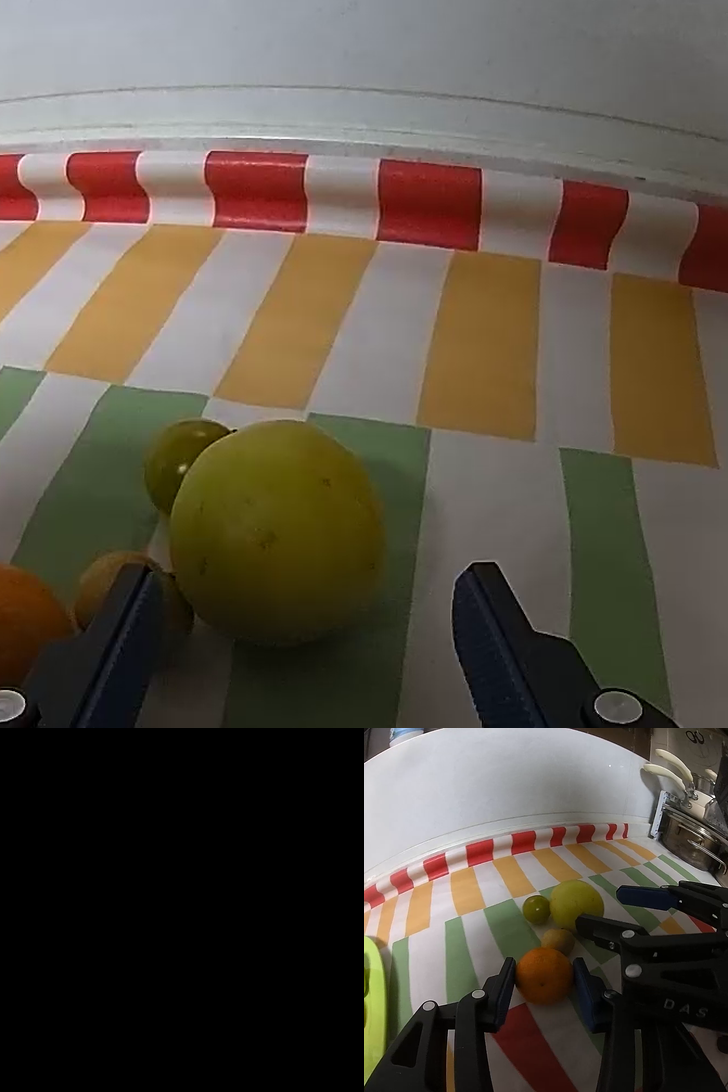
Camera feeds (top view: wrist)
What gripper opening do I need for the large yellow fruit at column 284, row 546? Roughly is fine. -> 0.04 metres.
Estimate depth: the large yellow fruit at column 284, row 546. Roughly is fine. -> 0.12 metres.
